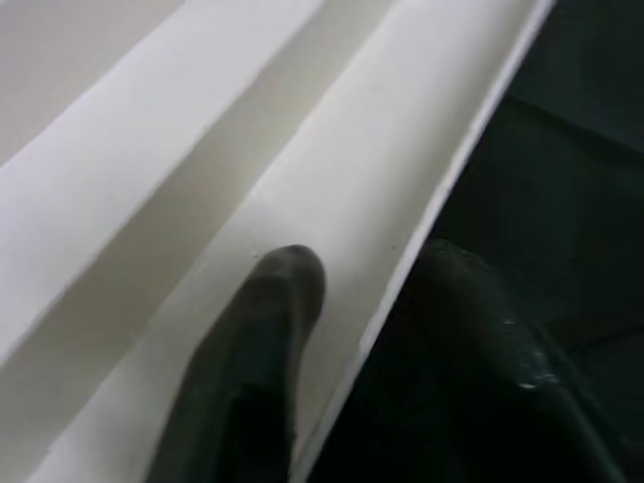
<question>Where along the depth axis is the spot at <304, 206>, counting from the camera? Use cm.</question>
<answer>Seen from the camera, the spot at <304, 206> lies at a depth of 13.7 cm.</answer>
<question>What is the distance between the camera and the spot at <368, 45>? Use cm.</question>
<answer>The z-distance from the camera to the spot at <368, 45> is 16.5 cm.</answer>
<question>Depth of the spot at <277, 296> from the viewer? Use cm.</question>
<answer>The depth of the spot at <277, 296> is 7.1 cm.</answer>
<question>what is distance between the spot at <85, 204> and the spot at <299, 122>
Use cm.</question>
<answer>Measured in 3D, the distance from the spot at <85, 204> to the spot at <299, 122> is 7.7 cm.</answer>
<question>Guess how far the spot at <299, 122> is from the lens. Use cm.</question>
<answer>Along the camera's viewing axis, the spot at <299, 122> is 15.0 cm out.</answer>
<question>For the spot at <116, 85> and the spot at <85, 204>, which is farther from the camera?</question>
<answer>When the spot at <116, 85> and the spot at <85, 204> are compared by camera distance, the farther is the spot at <116, 85>.</answer>
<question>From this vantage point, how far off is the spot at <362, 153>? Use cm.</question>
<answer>The spot at <362, 153> has a depth from the camera of 14.6 cm.</answer>
